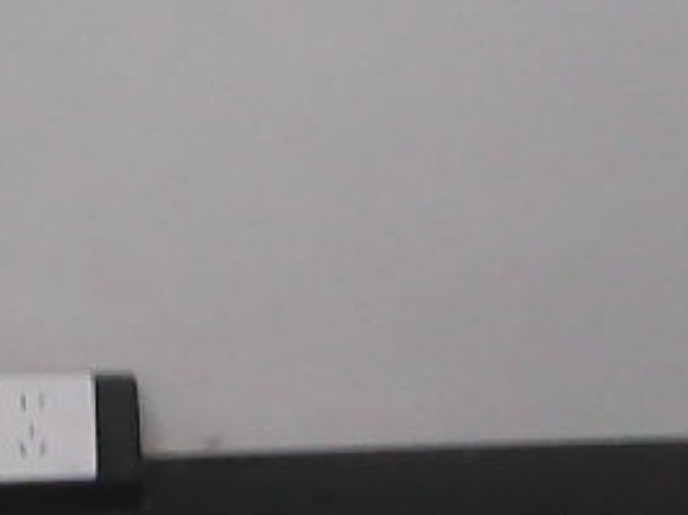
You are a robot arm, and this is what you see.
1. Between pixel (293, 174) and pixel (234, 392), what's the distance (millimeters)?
Approx. 166 mm
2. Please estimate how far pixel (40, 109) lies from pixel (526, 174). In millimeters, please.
Approx. 342 mm
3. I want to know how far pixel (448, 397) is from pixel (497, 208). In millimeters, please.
Approx. 146 mm
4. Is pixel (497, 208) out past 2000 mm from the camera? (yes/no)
No
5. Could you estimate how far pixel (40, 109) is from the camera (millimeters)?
Approx. 838 mm
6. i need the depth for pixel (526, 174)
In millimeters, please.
Approx. 924 mm
